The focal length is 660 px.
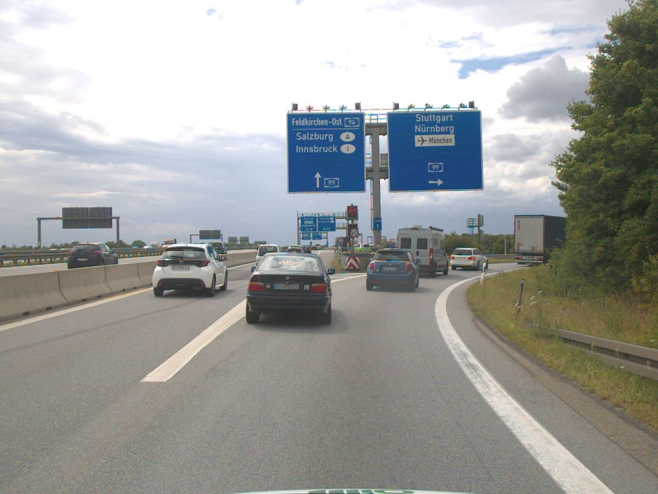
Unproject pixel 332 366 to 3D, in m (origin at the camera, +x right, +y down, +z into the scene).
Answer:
(0.04, 1.46, 8.54)

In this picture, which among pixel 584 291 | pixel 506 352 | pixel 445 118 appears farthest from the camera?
pixel 445 118

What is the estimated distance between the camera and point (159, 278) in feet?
58.8

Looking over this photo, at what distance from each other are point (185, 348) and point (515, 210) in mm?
48667

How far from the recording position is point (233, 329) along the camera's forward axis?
11935 mm

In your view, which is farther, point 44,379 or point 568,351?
point 568,351

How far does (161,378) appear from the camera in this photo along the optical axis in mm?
7643

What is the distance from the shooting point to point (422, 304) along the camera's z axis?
59.1ft

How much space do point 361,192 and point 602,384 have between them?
137 feet

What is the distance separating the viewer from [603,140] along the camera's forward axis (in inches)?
756

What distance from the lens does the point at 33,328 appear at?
12.0 meters

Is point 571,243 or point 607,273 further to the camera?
point 571,243

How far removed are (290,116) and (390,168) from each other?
8.20 meters

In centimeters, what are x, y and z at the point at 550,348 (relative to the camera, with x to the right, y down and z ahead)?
(317, 138, 952)

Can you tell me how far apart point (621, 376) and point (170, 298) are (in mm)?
13766

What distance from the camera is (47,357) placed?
9.03 m

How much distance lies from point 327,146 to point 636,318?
3605 centimetres

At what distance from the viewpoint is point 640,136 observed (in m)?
18.3

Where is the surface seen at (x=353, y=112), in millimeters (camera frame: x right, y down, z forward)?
(1895, -9843, 50956)

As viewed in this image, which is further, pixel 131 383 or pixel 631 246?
pixel 631 246

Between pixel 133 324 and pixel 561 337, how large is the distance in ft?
25.3

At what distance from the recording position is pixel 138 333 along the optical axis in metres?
11.5

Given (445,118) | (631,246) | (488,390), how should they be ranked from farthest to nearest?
1. (445,118)
2. (631,246)
3. (488,390)
